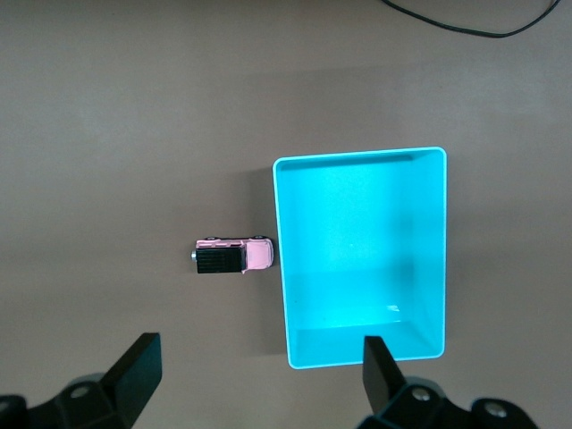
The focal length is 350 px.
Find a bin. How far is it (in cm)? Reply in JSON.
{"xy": [357, 155], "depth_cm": 48.9}
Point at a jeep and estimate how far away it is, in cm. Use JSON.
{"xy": [232, 256], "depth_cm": 55.1}
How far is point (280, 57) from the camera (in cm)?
55.0
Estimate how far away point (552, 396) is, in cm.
66.0
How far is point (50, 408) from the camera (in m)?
0.101
